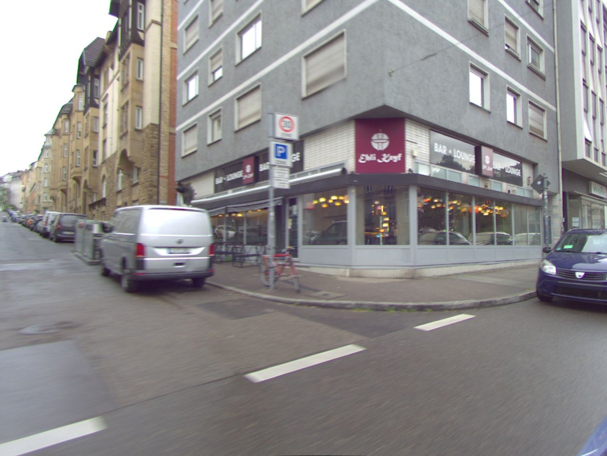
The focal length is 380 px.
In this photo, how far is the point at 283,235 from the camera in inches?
487

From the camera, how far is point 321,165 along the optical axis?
1166 cm

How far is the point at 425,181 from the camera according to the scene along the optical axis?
1004 centimetres

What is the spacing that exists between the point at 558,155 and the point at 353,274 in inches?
533

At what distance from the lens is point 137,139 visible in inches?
1046

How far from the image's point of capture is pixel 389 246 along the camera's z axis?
1006cm

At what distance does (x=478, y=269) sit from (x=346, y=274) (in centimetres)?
471

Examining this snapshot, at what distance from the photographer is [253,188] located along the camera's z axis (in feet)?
46.3

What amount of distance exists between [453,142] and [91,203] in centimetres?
3978

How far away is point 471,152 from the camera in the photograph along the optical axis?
12535mm

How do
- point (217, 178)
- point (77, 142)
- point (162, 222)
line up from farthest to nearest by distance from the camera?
point (77, 142) → point (217, 178) → point (162, 222)

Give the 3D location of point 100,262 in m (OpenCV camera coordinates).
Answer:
(-5.95, 0.97, 11.42)

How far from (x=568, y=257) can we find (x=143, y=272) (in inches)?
343

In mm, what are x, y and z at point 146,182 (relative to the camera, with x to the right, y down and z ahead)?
(-10368, -2905, 25466)

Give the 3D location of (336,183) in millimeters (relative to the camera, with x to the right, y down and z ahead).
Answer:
(923, -1187, 10449)

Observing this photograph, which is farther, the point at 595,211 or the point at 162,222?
the point at 595,211

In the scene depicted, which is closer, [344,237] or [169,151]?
[344,237]

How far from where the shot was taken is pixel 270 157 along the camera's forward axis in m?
8.96

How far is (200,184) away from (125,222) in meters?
9.94

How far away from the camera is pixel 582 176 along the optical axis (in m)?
20.1

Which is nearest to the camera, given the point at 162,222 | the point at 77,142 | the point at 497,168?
the point at 162,222

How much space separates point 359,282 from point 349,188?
263cm

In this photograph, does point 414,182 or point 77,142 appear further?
point 77,142
